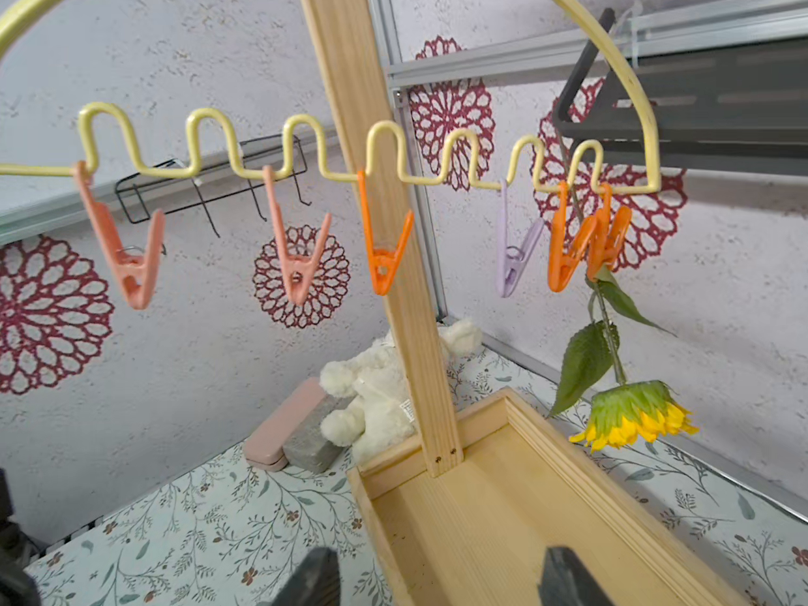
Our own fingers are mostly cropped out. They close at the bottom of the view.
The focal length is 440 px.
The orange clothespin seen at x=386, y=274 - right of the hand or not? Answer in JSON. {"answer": false}
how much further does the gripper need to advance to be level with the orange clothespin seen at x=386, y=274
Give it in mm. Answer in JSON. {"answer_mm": 212}
